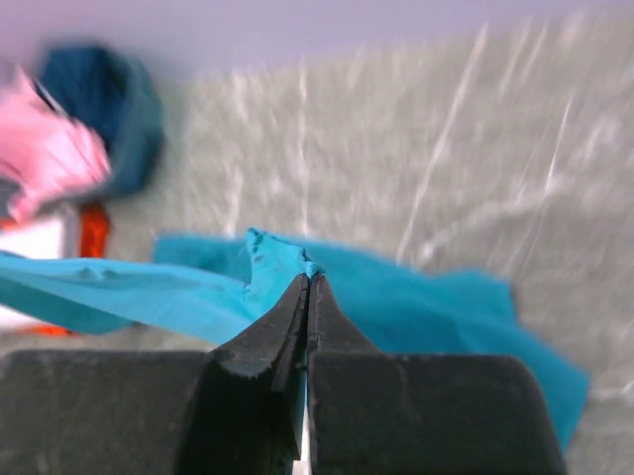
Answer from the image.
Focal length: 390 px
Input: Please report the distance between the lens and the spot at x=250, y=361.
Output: Roughly 2.8in
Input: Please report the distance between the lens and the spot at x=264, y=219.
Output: Roughly 20.2in
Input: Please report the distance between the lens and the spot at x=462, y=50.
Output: Roughly 18.3in
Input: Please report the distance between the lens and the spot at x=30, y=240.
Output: Roughly 24.2in
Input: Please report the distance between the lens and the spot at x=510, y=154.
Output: Roughly 16.0in
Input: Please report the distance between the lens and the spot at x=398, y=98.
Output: Roughly 19.0in
